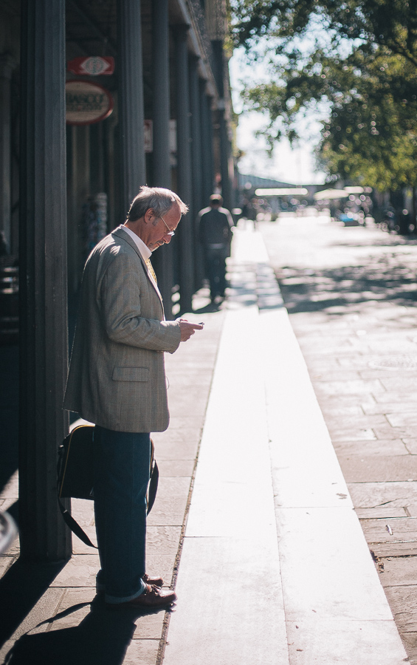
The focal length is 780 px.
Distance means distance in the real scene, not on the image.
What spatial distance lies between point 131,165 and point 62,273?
4136mm

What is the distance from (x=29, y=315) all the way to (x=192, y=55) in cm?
1248

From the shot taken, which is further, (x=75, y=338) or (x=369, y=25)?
(x=369, y=25)

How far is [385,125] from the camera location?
79.2ft

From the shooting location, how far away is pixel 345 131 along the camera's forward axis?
23.8 meters

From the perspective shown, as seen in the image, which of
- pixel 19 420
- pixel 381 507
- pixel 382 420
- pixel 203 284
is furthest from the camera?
pixel 203 284

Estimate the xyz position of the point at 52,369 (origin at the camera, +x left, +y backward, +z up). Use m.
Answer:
(0.75, -3.77, -0.18)

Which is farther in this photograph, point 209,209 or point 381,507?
point 209,209

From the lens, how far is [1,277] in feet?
32.4

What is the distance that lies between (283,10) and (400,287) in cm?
921

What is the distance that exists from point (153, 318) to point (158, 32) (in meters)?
8.04

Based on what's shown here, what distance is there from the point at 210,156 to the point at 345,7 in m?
6.01

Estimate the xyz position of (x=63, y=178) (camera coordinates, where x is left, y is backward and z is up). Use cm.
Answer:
(70, -379, 75)

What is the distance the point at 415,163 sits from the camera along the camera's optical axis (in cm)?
3659

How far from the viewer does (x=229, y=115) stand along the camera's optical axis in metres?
33.7

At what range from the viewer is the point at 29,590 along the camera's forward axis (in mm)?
3531

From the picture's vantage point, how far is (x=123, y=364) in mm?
3154

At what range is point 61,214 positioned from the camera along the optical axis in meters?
3.78

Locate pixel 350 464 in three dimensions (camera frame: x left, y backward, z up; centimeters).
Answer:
(-97, -534, -90)

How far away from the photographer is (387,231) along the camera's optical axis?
43969 millimetres

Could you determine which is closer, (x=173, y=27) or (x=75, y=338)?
(x=75, y=338)

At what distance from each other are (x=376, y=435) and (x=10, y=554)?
3.06 meters

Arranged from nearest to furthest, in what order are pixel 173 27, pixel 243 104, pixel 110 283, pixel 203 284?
pixel 110 283
pixel 173 27
pixel 203 284
pixel 243 104
